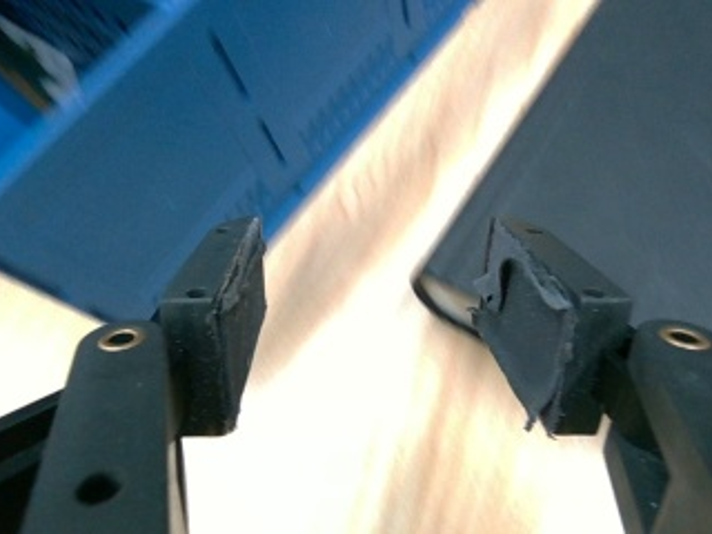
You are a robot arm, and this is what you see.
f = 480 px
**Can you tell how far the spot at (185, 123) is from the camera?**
14.2 centimeters

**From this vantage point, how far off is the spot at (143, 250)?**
15.3 centimeters

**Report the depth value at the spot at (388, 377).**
16.6 centimeters

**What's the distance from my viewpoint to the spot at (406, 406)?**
16.1 centimeters

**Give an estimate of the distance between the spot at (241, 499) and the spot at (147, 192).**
10.4 centimeters

